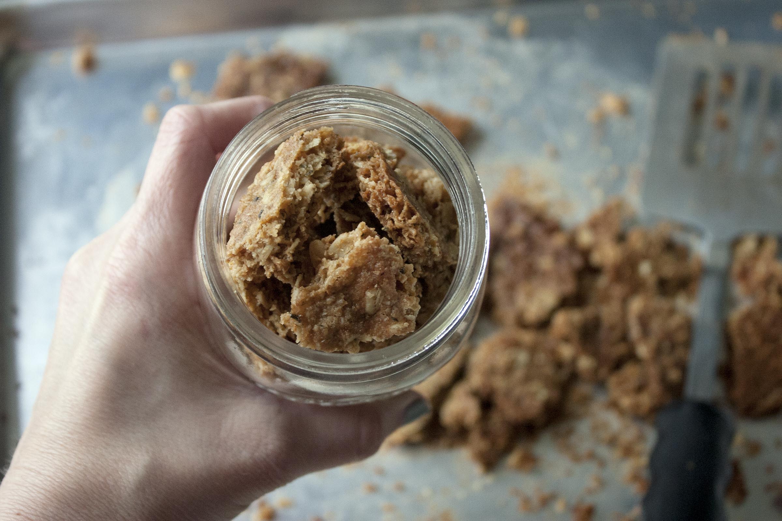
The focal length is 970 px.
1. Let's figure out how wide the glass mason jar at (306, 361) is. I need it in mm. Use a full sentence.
A gripper closing on the glass mason jar at (306, 361) needs an opening of about 87 millimeters.
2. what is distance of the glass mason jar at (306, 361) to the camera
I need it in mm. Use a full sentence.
In camera coordinates, the glass mason jar at (306, 361) has a depth of 271 millimeters.
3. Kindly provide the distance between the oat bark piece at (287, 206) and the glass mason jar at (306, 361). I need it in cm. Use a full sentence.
Measured point to point, the oat bark piece at (287, 206) and the glass mason jar at (306, 361) are 4.4 centimeters apart.
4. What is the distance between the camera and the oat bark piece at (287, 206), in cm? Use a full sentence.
From the viewpoint of this photo, the oat bark piece at (287, 206) is 27.2 centimeters away.
